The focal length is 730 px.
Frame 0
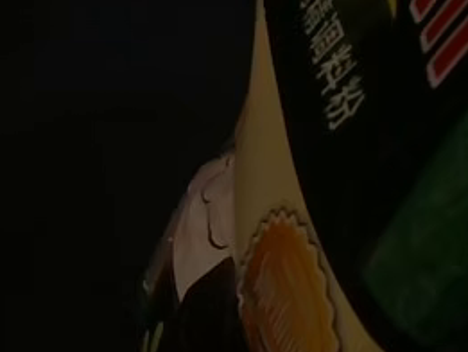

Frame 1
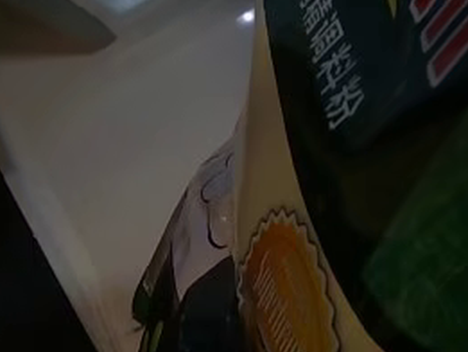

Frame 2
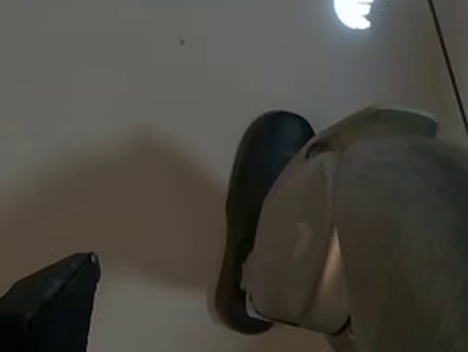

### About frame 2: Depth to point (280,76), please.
From where the picture was taken, point (280,76) is about 60.4 centimetres away.

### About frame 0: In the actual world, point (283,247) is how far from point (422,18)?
The distance separating point (283,247) and point (422,18) is roughly 2.7 centimetres.

